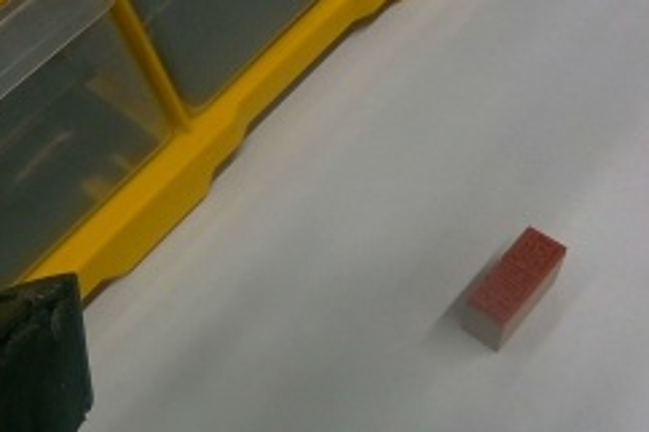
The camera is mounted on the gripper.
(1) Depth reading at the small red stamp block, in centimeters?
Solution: 18.2
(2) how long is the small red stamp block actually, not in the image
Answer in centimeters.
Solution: 4.0
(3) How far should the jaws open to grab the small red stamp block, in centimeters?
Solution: 1.7
